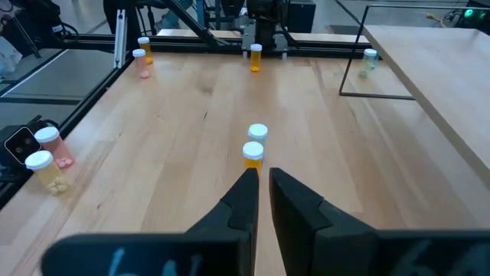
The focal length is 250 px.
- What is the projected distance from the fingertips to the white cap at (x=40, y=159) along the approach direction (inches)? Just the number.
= 6.8
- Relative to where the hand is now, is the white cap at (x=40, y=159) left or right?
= left
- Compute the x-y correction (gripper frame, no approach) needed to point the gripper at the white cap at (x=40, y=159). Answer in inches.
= left: 10.3, down: 3.0
